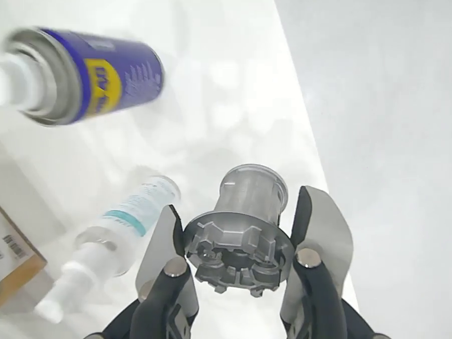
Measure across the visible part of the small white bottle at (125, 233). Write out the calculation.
Real span ≈ 13.1 cm
Opposite edges: (35, 309), (178, 189)
Span in pixels = √((178 − 35)² + (309 − 189)²) = 187 px
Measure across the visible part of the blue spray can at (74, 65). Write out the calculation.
Real span ≈ 4.4 cm
Opposite edges: (65, 124), (79, 33)
Span in pixels = √((79 − 65)² + (124 − 33)²) = 92 px
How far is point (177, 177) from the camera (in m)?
0.228
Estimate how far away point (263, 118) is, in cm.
19.3
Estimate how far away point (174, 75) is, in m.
0.184
